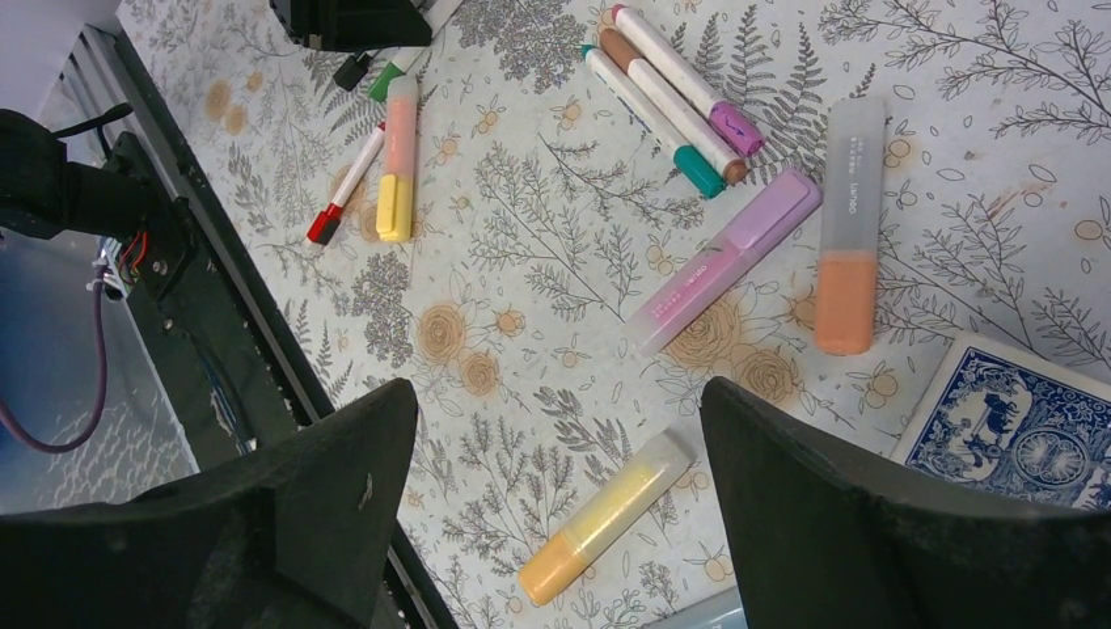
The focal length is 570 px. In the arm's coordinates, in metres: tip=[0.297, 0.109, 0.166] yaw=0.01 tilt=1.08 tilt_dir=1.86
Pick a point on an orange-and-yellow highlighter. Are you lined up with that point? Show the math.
Orange-and-yellow highlighter: at (660, 459)
Going straight down, the gripper lands at: (709, 391)
Offset right in the picture ≈ -0.024 m
Offset up in the picture ≈ -0.035 m
Picture right, in the arm's axes = (cos(yaw), sin(yaw)) = (cos(0.01), sin(0.01)) = (1.000, 0.010)
Picture up, in the arm's axes = (-sin(yaw), cos(yaw)) = (-0.010, 1.000)
Move = offset right · picture right + offset up · picture up = -0.024 · (1.000, 0.010) + (-0.035) · (-0.010, 1.000) = (-0.024, -0.035) m
Target = tip + move = (0.297, 0.109) + (-0.024, -0.035) = (0.273, 0.074) m
Distance to move = √((-0.024)² + (-0.035)²) = 0.042 m
Lined up (within 0.02 m)? 0.042 ≥ 0.02, so no
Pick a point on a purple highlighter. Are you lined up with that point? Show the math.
Purple highlighter: at (789, 199)
Going straight down, the gripper lands at: (709, 391)
Offset right in the picture ≈ 0.046 m
Offset up in the picture ≈ 0.090 m
Picture right, in the arm's axes = (cos(yaw), sin(yaw)) = (cos(0.01), sin(0.01)) = (1.000, 0.010)
Picture up, in the arm's axes = (-sin(yaw), cos(yaw)) = (-0.010, 1.000)
Move = offset right · picture right + offset up · picture up = 0.046 · (1.000, 0.010) + 0.090 · (-0.010, 1.000) = (0.045, 0.090) m
Target = tip + move = (0.297, 0.109) + (0.045, 0.090) = (0.342, 0.199) m
Distance to move = √(0.045² + 0.090²) = 0.101 m
Lined up (within 0.02 m)? 0.101 ≥ 0.02, so no
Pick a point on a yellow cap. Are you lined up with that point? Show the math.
Yellow cap: at (553, 569)
Going straight down, the gripper lands at: (709, 391)
Offset right in the picture ≈ -0.083 m
Offset up in the picture ≈ -0.094 m
Picture right, in the arm's axes = (cos(yaw), sin(yaw)) = (cos(0.01), sin(0.01)) = (1.000, 0.010)
Picture up, in the arm's axes = (-sin(yaw), cos(yaw)) = (-0.010, 1.000)
Move = offset right · picture right + offset up · picture up = -0.083 · (1.000, 0.010) + (-0.094) · (-0.010, 1.000) = (-0.082, -0.095) m
Target = tip + move = (0.297, 0.109) + (-0.082, -0.095) = (0.215, 0.014) m
Distance to move = √((-0.082)² + (-0.095)²) = 0.125 m
Lined up (within 0.02 m)? 0.125 ≥ 0.02, so no
